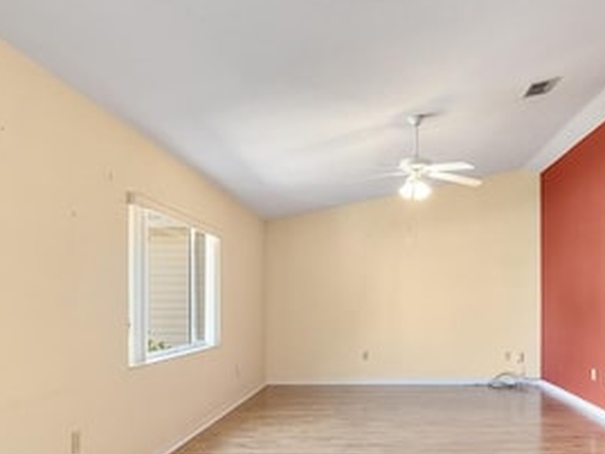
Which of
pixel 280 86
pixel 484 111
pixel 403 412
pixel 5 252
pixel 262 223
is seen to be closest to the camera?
pixel 5 252

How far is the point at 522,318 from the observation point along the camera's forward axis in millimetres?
7669

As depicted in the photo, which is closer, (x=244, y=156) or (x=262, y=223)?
(x=244, y=156)

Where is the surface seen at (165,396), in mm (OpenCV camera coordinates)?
(-1041, 1360, 4452)

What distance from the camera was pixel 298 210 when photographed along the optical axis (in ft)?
26.3

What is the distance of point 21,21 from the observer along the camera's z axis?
266 cm

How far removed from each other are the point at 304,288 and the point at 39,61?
5660 mm

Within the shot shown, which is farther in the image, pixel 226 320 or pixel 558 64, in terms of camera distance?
pixel 226 320

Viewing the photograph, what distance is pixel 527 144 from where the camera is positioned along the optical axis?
6.40 m

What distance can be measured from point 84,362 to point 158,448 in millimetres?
1290

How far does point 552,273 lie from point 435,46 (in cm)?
495

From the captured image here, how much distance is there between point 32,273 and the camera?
2930mm

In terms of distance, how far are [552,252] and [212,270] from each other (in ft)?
14.6

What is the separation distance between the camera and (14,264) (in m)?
2.81

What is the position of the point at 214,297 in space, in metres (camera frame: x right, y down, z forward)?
(-0.89, 0.80, 6.18)

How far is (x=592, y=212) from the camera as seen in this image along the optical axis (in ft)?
18.9

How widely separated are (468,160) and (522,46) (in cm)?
330

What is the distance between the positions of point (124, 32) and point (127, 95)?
758 mm

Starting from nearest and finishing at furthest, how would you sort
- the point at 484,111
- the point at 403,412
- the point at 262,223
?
1. the point at 484,111
2. the point at 403,412
3. the point at 262,223

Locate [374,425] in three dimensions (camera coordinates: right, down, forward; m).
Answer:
(0.73, 1.98, 5.24)

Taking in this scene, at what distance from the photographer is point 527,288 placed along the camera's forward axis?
7.72 metres

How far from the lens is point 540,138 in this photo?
20.2 feet
